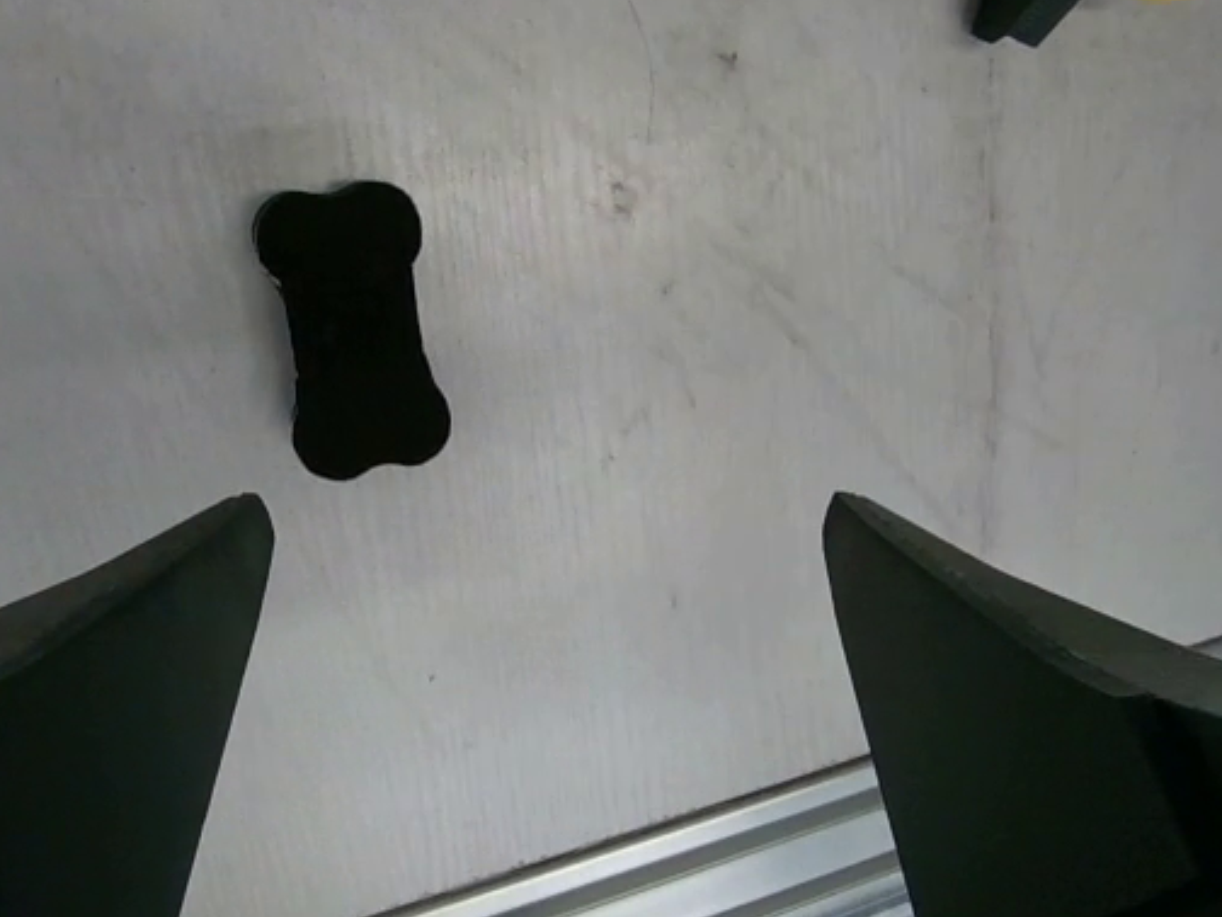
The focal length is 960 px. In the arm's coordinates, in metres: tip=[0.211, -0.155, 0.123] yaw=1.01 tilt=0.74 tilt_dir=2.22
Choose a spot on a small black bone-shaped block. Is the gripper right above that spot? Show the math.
Small black bone-shaped block: at (355, 333)
Spot straight below the gripper: (433, 396)
Gap right in the image ≈ -0.019 m
Gap up in the image ≈ 0.017 m
Image right, in the arm's axes = (cos(yaw), sin(yaw)) = (cos(1.01), sin(1.01)) = (0.532, 0.847)
Image up, in the arm's axes = (-sin(yaw), cos(yaw)) = (-0.847, 0.532)
Move = gap right * image right + gap up * image up = -0.019 * (0.532, 0.847) + 0.017 * (-0.847, 0.532) = (-0.025, -0.007) m
Target = tip + move = (0.211, -0.155) + (-0.025, -0.007) = (0.186, -0.162) m
Length of the move = sqrt((-0.025)^2 + (-0.007)^2) = 0.026 m
Lined up (within 0.02 m)? 0.026 >= 0.02, so no
